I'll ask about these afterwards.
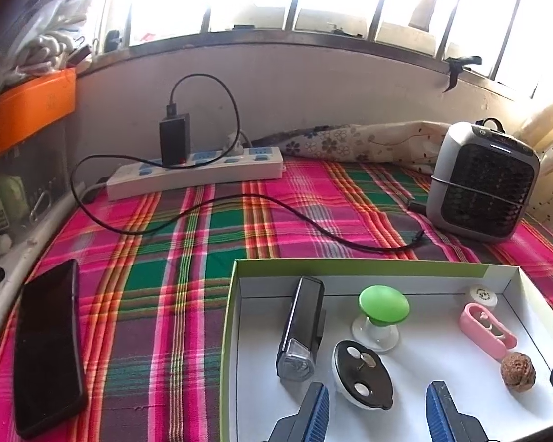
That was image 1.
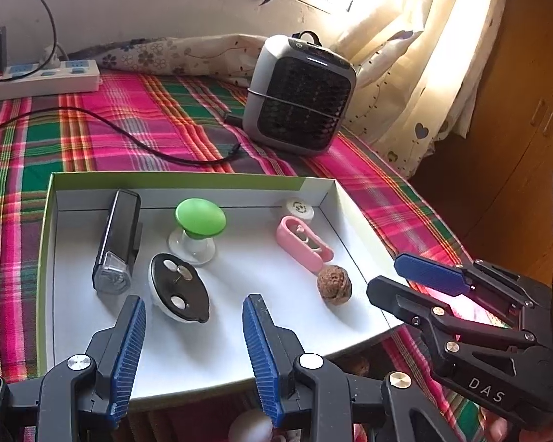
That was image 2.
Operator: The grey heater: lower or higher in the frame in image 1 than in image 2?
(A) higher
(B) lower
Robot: (B) lower
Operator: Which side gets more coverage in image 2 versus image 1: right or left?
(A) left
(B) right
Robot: (B) right
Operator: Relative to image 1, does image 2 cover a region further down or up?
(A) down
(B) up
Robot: (A) down
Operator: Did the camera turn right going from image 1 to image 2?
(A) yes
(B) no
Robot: (A) yes
